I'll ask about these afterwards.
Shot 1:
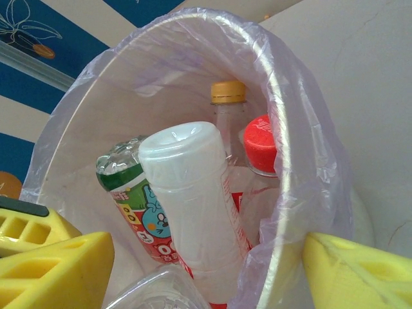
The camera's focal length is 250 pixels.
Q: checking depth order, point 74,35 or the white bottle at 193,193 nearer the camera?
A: The white bottle at 193,193
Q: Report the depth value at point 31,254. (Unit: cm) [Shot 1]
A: 7.3 cm
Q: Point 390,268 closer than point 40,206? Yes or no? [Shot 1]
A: Yes
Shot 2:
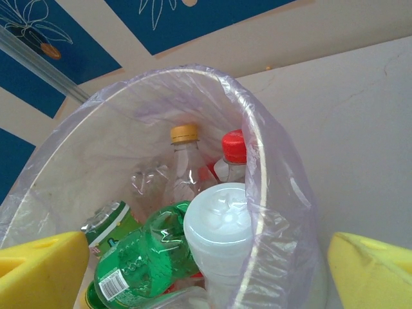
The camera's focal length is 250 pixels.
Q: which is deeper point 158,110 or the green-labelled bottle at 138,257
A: Point 158,110
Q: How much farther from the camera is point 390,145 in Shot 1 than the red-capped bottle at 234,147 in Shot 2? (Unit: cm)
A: 12.9 cm
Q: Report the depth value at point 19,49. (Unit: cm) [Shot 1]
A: 75.2 cm
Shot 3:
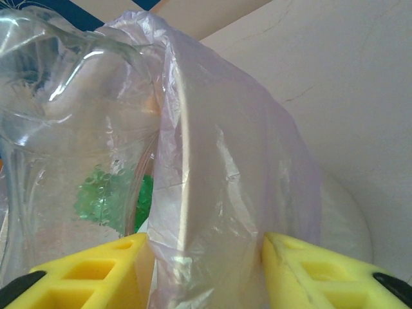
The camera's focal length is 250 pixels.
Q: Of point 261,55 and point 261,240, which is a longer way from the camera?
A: Point 261,55
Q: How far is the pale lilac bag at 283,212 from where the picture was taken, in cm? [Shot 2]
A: 11.8 cm
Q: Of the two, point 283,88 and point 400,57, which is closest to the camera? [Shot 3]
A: Point 400,57
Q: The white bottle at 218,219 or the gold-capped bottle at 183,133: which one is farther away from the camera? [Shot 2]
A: The gold-capped bottle
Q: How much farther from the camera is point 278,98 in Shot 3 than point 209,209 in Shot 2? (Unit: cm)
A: 26.7 cm
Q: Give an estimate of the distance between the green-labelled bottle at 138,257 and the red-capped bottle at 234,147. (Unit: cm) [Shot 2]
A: 11.9 cm
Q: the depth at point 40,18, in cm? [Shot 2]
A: 66.1 cm
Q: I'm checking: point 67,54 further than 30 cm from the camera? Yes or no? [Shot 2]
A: Yes
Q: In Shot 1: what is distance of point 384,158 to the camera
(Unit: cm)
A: 32.6 cm
